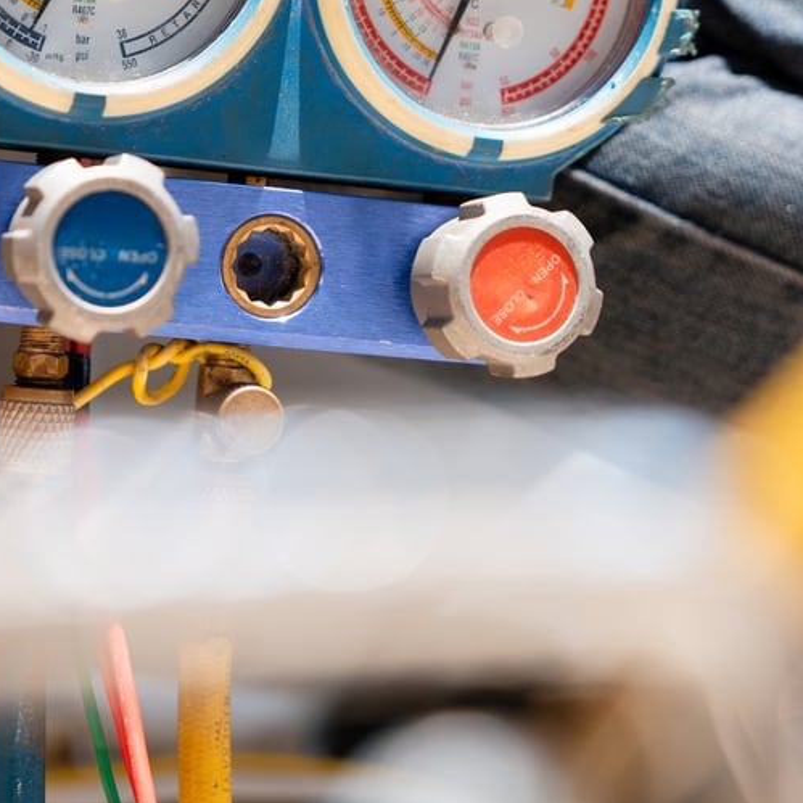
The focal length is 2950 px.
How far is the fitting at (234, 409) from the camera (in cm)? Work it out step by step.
Endpoints: (236, 359), (236, 461)
True span ≈ 2.3 cm
Apparent span = 461 - 359 = 102 px
Depth = focal length * true span / apparent span = 2950 * 2.3 / 102 = 66.5 cm
